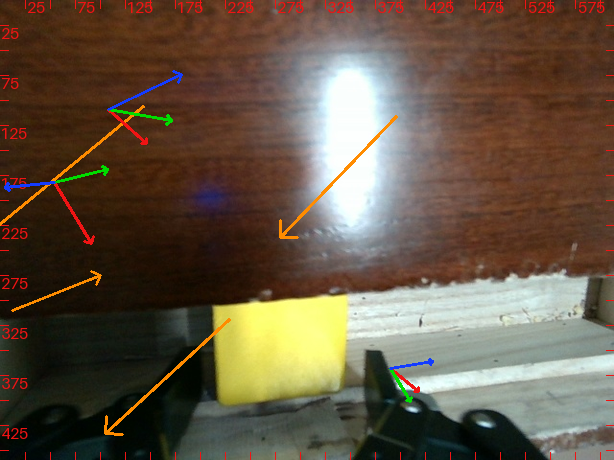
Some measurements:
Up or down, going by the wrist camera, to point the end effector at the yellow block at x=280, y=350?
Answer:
up
